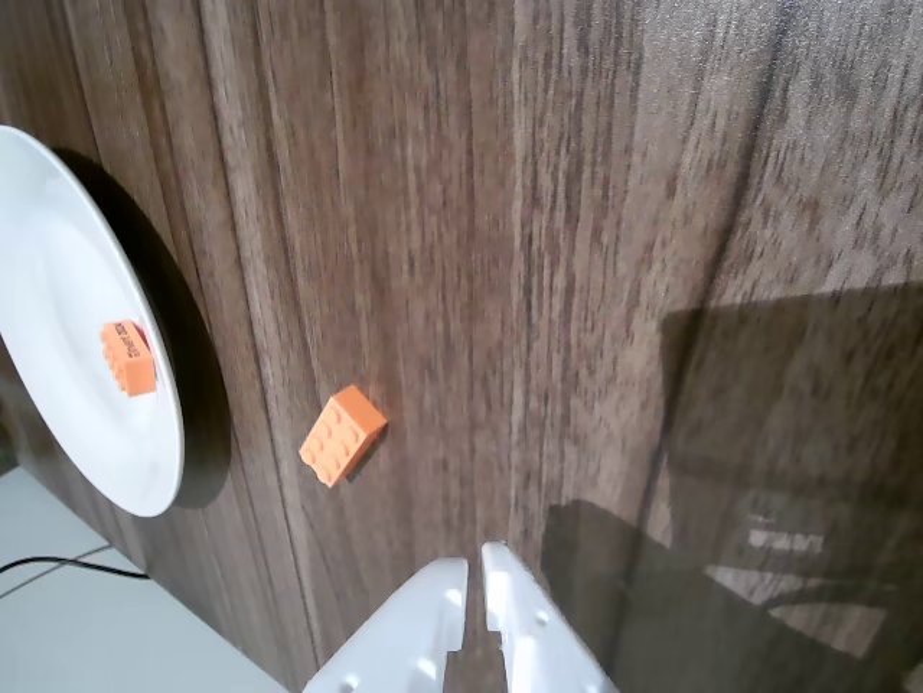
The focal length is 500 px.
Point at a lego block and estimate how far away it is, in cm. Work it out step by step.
Pixel: (343, 435)
Edges: (319, 418), (364, 454)
Size in the image = √((364 − 319)² + (454 − 418)²) = 58 px
Actual size ≈ 1.9 cm
Depth = focal length × actual size ÷ size in the image = 500 × 1.9 ÷ 58 = 16.4 cm
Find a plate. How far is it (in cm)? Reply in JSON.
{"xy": [58, 260], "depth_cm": 27.3}
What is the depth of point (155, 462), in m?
0.258
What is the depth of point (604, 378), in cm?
11.5
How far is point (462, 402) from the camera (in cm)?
14.3
